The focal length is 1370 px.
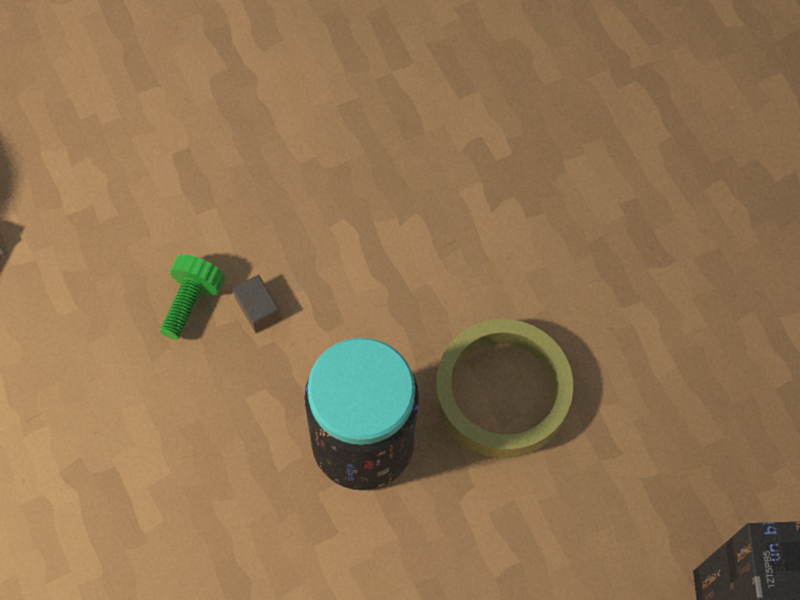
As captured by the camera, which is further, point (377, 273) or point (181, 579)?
point (377, 273)

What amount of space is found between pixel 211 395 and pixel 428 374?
15.7cm

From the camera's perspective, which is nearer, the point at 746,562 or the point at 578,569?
the point at 746,562

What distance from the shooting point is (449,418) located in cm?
95.6

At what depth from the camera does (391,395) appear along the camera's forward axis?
33.66 inches

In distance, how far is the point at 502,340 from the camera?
0.996 metres

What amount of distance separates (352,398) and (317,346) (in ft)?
0.498

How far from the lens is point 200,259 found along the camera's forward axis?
98.3 cm

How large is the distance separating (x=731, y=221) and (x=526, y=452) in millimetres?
246

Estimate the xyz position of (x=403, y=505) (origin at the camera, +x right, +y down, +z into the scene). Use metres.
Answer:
(0.002, 0.144, 0.957)

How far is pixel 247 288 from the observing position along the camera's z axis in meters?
0.992

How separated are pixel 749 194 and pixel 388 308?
0.293 m

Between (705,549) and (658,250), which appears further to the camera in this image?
(658,250)

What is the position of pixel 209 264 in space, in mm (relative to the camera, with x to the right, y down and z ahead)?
(-137, -26, 984)

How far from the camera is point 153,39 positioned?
1095mm

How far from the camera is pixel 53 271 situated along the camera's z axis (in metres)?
1.019

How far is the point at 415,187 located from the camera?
1049 millimetres
